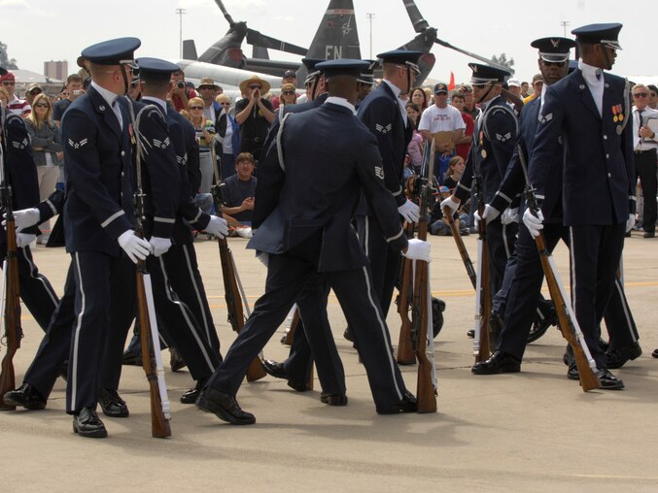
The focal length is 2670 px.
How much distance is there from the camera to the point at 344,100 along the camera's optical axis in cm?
1410

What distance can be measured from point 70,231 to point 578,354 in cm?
361

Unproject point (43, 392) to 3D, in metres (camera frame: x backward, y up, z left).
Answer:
(-14.25, -0.78, 1.53)

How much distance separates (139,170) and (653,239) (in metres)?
24.1

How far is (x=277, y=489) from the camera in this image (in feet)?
35.4

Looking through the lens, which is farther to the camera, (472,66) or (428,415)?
(472,66)

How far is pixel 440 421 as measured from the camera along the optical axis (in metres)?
13.8

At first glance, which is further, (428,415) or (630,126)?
(630,126)

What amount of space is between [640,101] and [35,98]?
9.03 meters

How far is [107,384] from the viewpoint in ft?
46.8

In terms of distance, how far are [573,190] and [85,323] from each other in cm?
418

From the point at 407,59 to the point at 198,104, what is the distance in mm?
15235

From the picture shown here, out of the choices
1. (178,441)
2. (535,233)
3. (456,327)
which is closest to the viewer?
(178,441)

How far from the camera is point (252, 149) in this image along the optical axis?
1416 inches

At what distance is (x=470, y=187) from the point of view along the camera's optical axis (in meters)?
19.2

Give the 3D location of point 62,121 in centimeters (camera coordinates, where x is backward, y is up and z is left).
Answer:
(-1336, 63, 133)

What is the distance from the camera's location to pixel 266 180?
557 inches

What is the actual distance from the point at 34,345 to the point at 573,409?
18.0 ft

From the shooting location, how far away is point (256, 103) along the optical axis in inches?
1411

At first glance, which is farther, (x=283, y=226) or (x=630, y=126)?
(x=630, y=126)

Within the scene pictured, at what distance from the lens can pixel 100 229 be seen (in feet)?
43.6

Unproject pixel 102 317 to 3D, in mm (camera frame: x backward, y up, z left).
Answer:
(-13298, -356, 1128)

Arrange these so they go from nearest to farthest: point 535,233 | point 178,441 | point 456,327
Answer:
point 178,441
point 535,233
point 456,327
